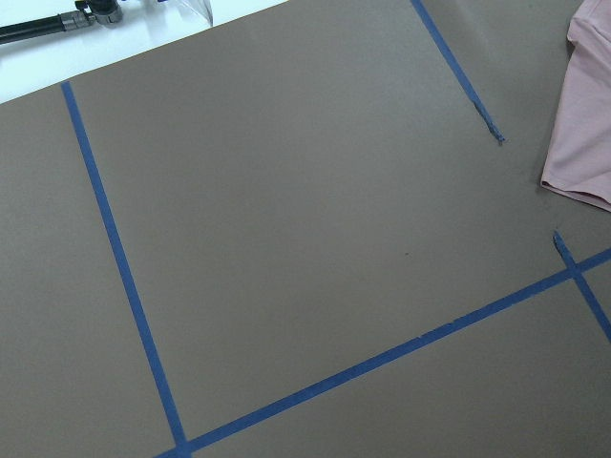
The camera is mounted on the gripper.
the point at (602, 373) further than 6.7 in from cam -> yes
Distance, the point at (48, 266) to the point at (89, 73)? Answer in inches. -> ~8.5 in
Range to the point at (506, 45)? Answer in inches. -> 19.7 in.
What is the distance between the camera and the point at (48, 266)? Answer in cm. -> The depth is 43.3 cm.
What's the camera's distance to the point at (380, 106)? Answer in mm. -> The point at (380, 106) sits about 480 mm away.
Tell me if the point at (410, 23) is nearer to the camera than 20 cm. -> no
